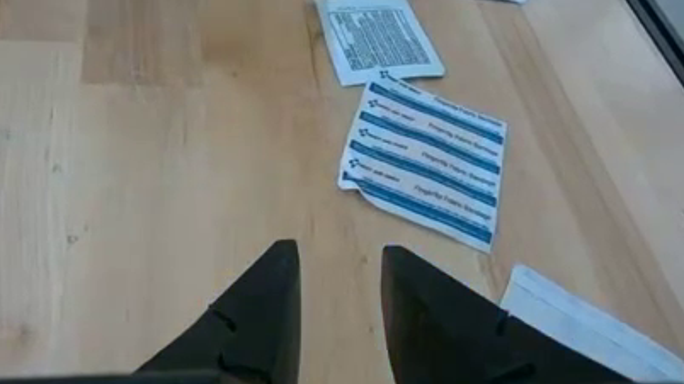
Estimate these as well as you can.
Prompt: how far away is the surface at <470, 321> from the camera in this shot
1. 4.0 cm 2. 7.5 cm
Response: 2. 7.5 cm

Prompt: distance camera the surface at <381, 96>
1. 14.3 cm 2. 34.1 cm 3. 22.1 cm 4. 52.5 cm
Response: 3. 22.1 cm

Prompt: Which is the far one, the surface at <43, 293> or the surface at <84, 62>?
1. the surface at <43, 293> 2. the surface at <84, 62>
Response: 2. the surface at <84, 62>

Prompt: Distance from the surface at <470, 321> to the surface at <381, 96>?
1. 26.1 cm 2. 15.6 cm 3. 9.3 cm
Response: 2. 15.6 cm

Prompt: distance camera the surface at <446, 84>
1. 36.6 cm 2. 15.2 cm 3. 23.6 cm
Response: 3. 23.6 cm

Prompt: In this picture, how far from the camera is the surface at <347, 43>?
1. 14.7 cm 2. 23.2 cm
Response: 2. 23.2 cm

